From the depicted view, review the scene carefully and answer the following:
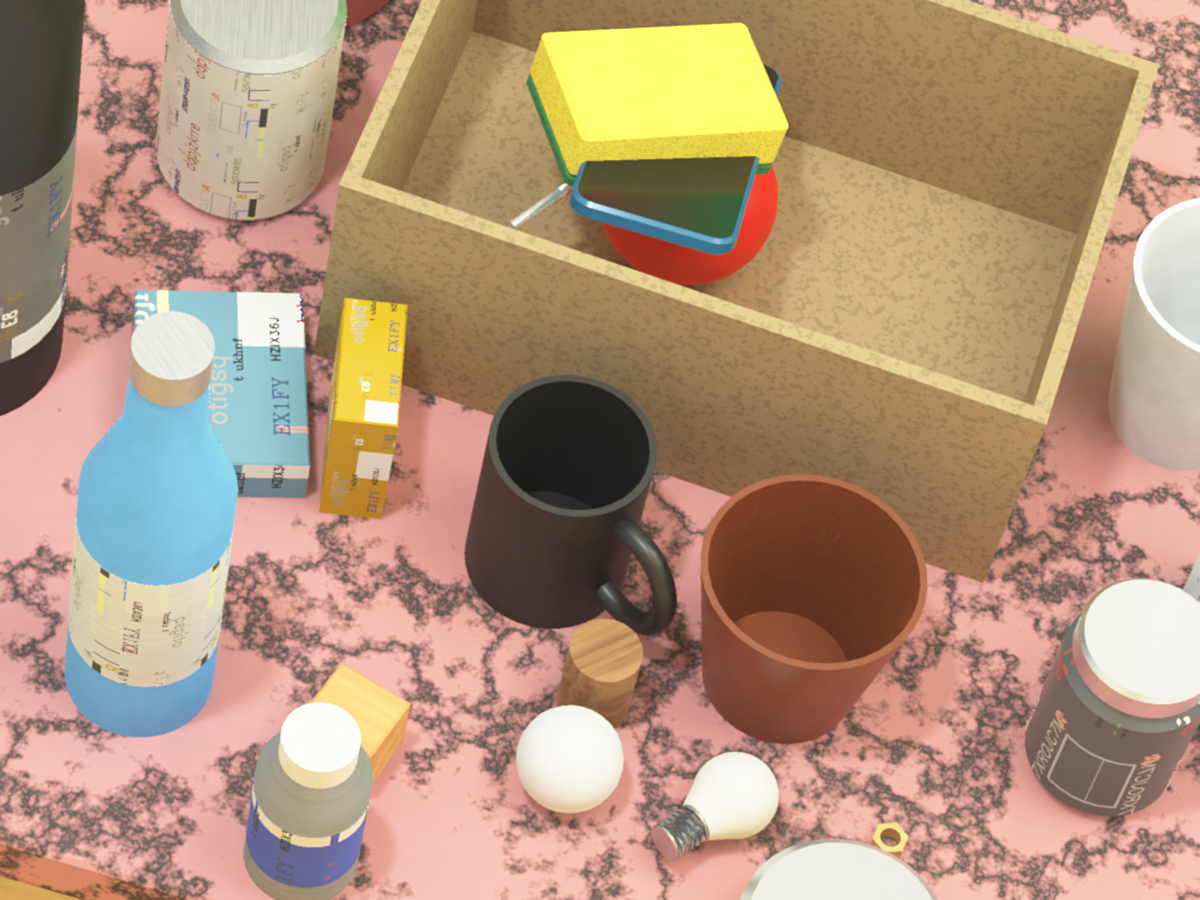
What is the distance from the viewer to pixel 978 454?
178.8cm

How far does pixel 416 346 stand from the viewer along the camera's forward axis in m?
1.848

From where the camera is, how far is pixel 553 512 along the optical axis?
1744mm

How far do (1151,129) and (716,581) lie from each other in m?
0.363

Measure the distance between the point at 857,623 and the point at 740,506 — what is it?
0.081m

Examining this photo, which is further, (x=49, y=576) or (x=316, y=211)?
(x=316, y=211)

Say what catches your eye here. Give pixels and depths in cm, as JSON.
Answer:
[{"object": "box", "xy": [363, 408], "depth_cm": 177.7}, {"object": "can", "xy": [248, 102], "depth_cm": 183.5}]

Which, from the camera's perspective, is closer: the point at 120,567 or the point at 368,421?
the point at 120,567

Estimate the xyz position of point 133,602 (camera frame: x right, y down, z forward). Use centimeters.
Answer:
(-17.7, 5.8, 167.6)

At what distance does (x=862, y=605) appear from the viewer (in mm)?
1804

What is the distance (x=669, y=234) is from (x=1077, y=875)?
1.011 ft

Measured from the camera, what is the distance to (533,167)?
194.3cm

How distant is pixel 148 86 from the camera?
1.942 metres

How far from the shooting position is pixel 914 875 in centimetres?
173.4

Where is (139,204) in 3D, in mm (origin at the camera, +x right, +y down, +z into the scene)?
(-199, -106, 1906)

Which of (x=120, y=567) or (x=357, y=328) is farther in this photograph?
(x=357, y=328)

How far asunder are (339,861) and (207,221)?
0.333 meters

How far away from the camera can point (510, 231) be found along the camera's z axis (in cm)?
177.5
